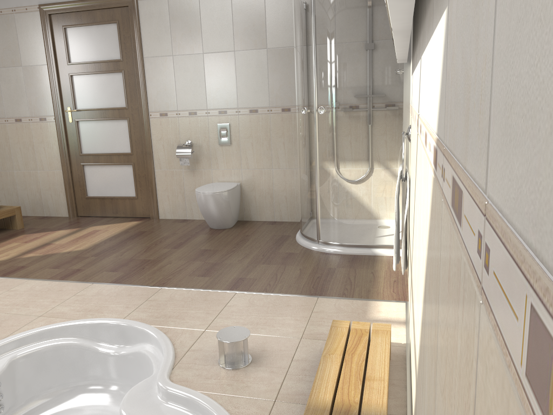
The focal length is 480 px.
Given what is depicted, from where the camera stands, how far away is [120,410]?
192 cm

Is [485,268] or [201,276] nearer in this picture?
[485,268]

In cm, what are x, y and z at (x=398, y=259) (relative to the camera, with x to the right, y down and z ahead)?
(76, 32, 297)

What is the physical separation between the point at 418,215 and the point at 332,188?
2143 mm

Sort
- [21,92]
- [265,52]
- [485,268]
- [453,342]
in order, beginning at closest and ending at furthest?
[485,268], [453,342], [265,52], [21,92]

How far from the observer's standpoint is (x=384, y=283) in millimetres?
2939

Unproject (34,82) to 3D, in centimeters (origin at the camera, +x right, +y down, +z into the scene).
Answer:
(-247, -127, 488)

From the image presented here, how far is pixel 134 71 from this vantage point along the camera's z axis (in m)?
4.60

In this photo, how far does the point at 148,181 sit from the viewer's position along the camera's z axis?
15.7ft

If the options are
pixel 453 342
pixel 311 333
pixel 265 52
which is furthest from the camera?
pixel 265 52

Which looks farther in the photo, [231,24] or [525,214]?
[231,24]

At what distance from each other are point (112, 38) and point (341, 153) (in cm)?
267

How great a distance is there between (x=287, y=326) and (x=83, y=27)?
3749 millimetres

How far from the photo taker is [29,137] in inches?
199

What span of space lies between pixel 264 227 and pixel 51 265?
178cm

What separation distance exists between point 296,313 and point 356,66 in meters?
1.72

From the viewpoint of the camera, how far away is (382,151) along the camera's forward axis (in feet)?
10.9

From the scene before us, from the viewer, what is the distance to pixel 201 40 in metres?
4.35

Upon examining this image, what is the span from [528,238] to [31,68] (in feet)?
18.1

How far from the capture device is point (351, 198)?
3448 millimetres

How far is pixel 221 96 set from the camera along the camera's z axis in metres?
4.43

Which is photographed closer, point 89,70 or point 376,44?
point 376,44

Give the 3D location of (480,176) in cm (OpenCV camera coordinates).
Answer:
(13, -2, 30)
